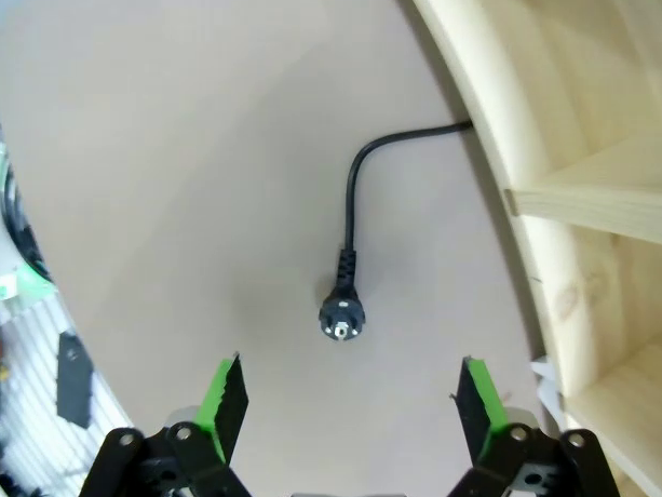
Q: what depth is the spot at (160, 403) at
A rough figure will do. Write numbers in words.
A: Thirty-three centimetres.
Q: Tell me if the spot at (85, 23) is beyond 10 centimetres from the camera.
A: Yes.
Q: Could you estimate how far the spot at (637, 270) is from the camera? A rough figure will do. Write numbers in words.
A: Twenty-six centimetres.
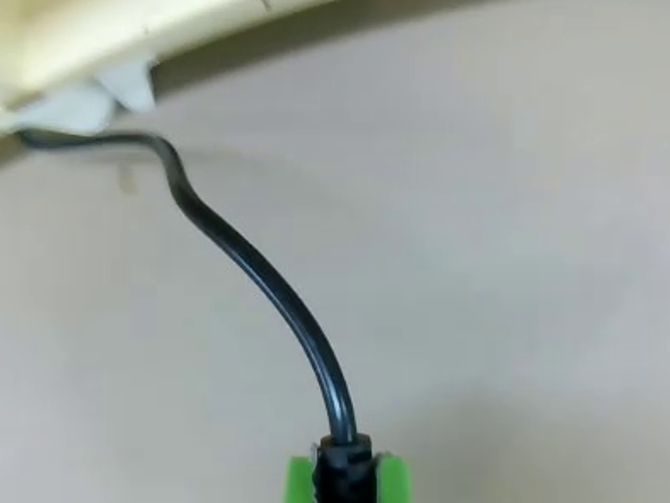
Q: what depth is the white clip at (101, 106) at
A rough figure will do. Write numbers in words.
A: Thirty-one centimetres.
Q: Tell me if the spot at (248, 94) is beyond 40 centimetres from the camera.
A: No.
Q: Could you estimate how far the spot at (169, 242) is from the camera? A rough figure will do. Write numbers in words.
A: Thirty-one centimetres.
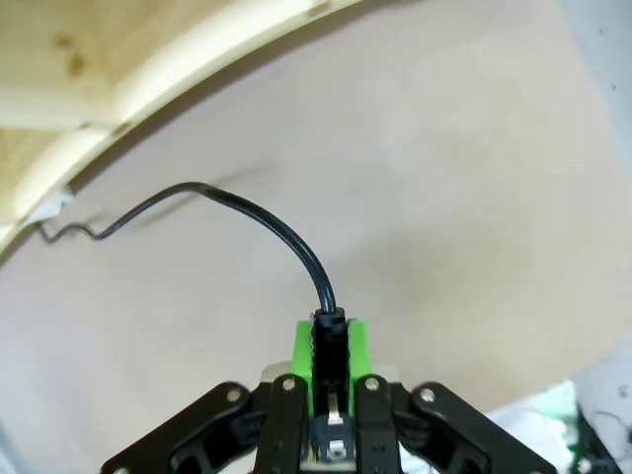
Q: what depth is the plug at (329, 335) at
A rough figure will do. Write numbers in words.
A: Thirteen centimetres.
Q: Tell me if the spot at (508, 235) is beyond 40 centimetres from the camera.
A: No.
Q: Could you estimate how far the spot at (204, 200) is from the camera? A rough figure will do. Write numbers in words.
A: Thirty-three centimetres.
